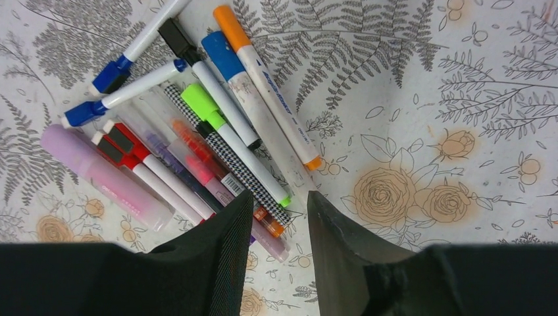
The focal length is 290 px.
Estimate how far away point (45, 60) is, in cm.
22.5
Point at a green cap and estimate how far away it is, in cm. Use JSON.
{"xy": [202, 105], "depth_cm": 19.5}
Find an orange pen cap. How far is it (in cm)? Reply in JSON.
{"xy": [224, 14], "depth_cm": 18.2}
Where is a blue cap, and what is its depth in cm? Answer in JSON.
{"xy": [220, 51], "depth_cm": 18.3}
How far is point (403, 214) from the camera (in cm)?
19.5
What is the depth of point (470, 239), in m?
0.189
